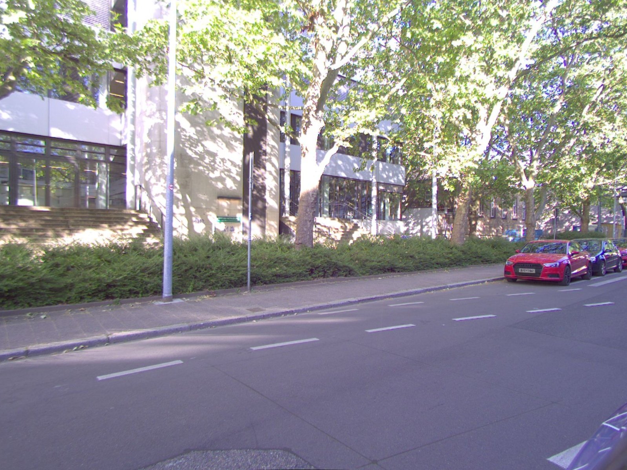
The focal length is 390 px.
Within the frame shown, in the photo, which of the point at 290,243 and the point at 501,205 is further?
the point at 501,205

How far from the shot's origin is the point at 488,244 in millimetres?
19866

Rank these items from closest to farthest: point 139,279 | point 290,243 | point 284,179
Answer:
point 139,279 → point 290,243 → point 284,179

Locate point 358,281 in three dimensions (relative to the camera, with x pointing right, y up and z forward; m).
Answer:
(1.31, -1.29, 11.37)

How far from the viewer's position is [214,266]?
9.13 metres

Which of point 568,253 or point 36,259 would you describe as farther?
point 568,253

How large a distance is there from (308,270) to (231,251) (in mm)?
2246

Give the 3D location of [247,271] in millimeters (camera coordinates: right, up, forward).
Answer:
(-1604, -849, 9458)

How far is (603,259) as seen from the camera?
1531 centimetres

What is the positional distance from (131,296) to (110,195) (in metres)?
15.5

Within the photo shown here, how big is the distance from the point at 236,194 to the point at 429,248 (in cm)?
896

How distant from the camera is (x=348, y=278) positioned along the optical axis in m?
11.7

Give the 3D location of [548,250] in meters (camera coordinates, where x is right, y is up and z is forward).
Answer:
(7.75, -0.48, 13.06)

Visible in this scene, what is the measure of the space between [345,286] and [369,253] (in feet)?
10.5

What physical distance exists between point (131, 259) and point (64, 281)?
143 cm

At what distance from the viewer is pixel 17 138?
2029cm

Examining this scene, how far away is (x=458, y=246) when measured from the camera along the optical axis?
16.7 m

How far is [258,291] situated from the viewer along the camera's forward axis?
9194 mm

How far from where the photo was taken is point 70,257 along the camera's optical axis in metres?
7.68

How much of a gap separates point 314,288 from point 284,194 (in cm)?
1209

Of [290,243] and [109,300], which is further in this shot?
[290,243]

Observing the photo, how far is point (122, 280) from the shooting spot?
7.70 metres

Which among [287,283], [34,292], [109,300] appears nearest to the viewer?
[34,292]
